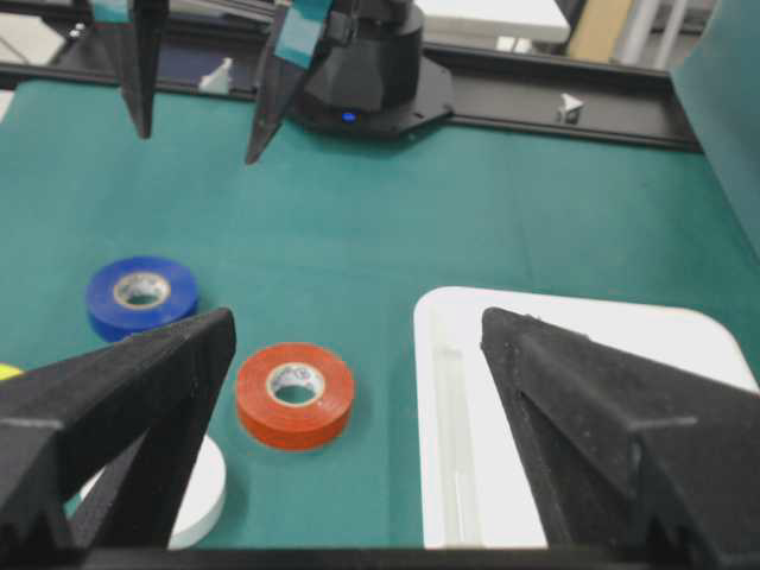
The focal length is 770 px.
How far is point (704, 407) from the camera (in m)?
0.092
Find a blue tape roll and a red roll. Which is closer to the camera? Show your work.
Blue tape roll: pixel (138, 293), depth ≈ 52.4 cm
Red roll: pixel (280, 424), depth ≈ 44.6 cm
Depths: 44.6 < 52.4
Closer to the camera: red roll
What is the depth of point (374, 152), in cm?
72.2
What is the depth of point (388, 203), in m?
0.661
